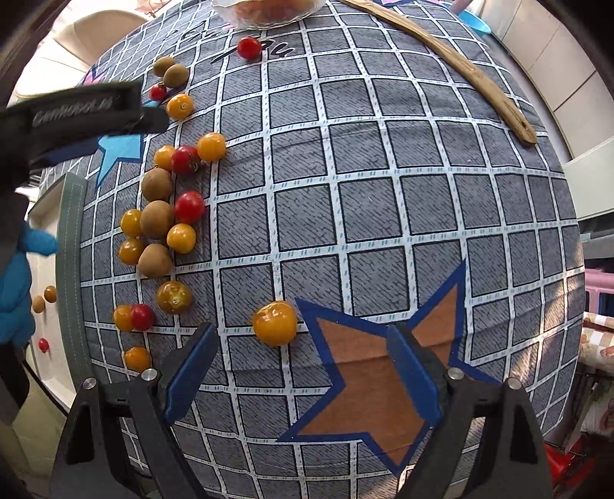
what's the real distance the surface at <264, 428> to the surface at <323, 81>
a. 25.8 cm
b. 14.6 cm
a
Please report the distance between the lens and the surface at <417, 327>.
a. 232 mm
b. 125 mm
b
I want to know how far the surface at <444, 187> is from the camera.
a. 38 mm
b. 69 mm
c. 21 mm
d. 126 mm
d
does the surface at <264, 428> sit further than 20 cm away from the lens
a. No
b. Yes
a
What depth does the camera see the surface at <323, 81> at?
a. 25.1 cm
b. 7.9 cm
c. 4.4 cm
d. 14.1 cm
d
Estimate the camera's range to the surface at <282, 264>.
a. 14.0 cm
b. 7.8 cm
a
